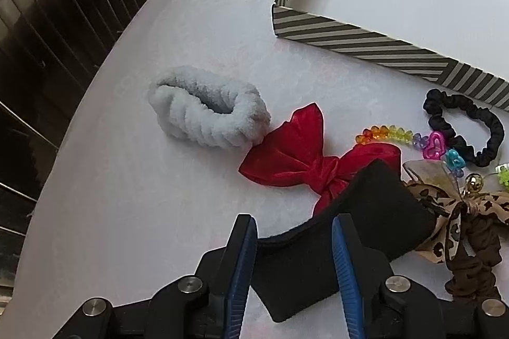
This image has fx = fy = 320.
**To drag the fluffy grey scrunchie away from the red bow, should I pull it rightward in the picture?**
no

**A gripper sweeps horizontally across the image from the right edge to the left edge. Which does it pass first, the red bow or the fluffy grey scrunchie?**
the red bow

